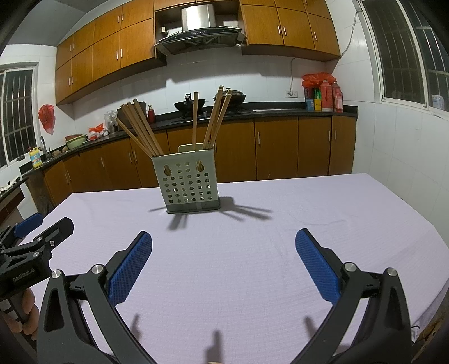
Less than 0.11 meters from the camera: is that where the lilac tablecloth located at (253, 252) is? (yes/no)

no

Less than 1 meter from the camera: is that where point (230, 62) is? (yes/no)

no

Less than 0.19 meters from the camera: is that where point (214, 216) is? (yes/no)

no

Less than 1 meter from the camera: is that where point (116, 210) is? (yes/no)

yes

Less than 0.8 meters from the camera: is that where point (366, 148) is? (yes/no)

no

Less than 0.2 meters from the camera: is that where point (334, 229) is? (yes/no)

no

